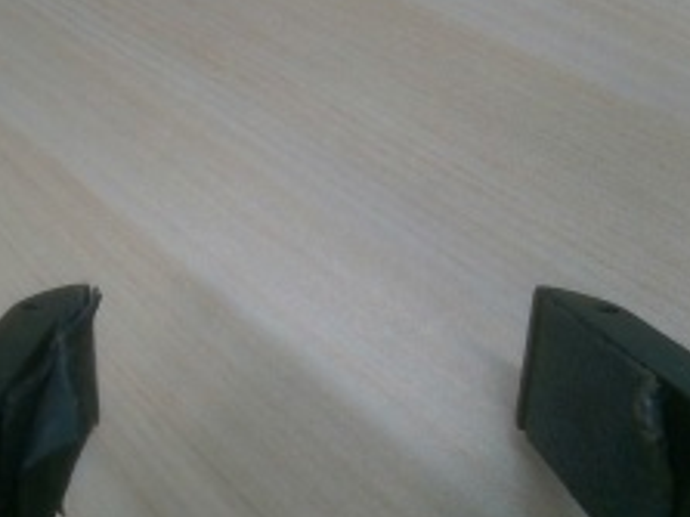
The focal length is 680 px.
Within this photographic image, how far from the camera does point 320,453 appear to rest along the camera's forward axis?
0.12 metres

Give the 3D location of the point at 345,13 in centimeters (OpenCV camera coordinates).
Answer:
(-0.1, -5.7, 16.1)

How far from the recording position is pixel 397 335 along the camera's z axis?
0.12 metres

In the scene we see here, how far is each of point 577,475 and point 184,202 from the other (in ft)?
0.30

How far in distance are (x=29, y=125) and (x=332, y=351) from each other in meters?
0.09

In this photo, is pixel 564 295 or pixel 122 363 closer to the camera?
pixel 564 295

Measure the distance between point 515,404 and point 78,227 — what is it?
0.09 m

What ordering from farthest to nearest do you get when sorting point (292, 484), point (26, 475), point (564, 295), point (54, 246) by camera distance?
point (54, 246), point (292, 484), point (564, 295), point (26, 475)

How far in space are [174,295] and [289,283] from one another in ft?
0.08

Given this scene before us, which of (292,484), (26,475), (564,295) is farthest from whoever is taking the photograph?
(292,484)

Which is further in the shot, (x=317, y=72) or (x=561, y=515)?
(x=317, y=72)

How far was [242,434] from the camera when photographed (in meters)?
0.12

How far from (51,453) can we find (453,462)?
0.218 ft

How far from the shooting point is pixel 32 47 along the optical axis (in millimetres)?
166

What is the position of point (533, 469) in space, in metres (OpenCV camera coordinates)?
(0.030, 0.034, 0.113)

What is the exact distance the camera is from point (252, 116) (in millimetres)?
150

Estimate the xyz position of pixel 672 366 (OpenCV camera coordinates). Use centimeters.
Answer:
(3.5, 1.2, 7.7)

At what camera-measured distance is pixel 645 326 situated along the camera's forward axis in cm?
8.6

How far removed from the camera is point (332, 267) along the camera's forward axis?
131 millimetres

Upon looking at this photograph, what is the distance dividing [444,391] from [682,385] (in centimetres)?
5.0

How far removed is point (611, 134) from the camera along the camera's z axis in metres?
0.14

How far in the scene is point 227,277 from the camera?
13.2cm

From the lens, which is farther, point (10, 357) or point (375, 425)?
point (375, 425)
